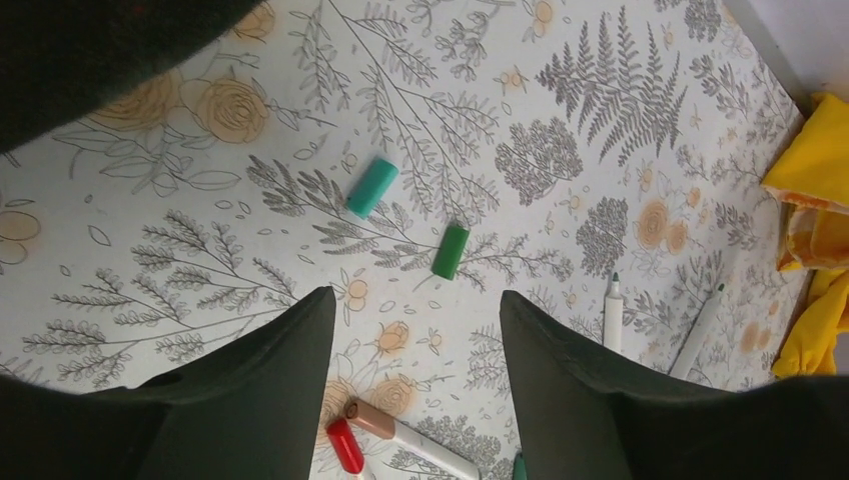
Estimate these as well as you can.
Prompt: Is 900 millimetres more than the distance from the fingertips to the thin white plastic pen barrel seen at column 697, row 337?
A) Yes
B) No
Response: A

